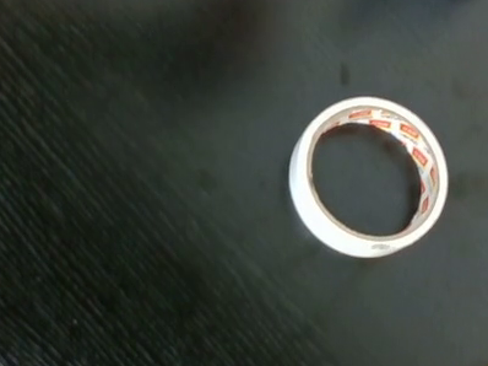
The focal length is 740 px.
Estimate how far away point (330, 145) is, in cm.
46.9
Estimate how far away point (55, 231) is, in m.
0.420
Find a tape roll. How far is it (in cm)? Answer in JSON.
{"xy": [377, 112], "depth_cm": 46.2}
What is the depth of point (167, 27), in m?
0.457
